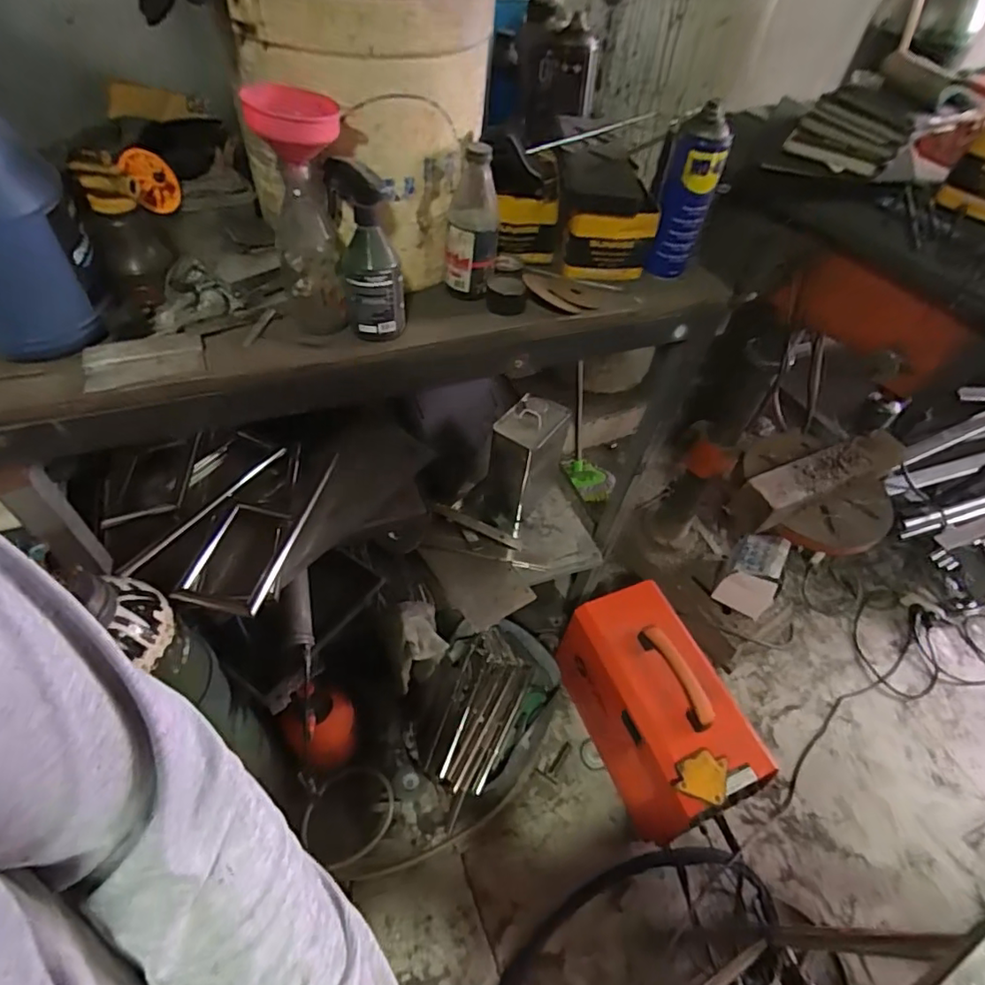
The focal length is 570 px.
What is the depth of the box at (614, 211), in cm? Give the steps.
Opposite edges: (608, 144), (608, 281)
Physical size ~ 18.5 cm
Apparent size = 281 - 144 = 137 px
Depth = focal length * physical size / apparent size = 570 * 18.5 / 137 = 77.0 cm
